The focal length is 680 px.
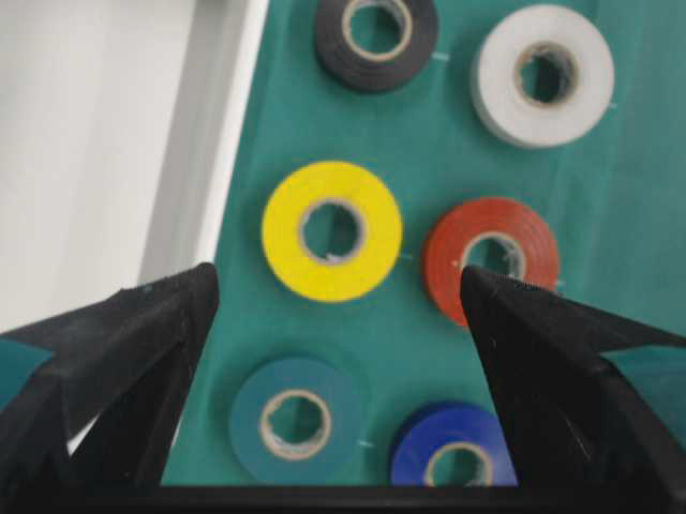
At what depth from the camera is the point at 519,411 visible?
131 millimetres

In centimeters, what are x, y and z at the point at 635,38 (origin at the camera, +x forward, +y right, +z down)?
(39.8, 17.8, -12.6)

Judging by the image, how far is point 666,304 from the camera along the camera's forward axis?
16.04 inches

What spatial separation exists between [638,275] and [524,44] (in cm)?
15.2

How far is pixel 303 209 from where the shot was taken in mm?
365

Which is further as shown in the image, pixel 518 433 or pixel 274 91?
pixel 274 91

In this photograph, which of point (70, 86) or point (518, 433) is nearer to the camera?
point (518, 433)

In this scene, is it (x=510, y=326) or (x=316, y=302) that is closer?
(x=510, y=326)

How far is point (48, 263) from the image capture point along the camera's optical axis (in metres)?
0.377

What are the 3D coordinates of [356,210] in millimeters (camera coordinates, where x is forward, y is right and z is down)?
(367, 13, -23)

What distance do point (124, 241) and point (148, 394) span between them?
0.267 m

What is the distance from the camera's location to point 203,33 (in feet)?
1.255

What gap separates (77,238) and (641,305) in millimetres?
329

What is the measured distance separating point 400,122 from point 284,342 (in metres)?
0.141

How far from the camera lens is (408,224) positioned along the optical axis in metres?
0.389

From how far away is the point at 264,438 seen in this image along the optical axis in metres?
0.365

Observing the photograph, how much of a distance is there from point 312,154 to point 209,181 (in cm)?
6.3

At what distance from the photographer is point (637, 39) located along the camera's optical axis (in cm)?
39.8

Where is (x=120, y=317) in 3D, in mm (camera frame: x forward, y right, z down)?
(104, -32, 10)

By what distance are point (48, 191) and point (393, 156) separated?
0.632ft

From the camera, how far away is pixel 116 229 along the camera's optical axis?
14.98 inches
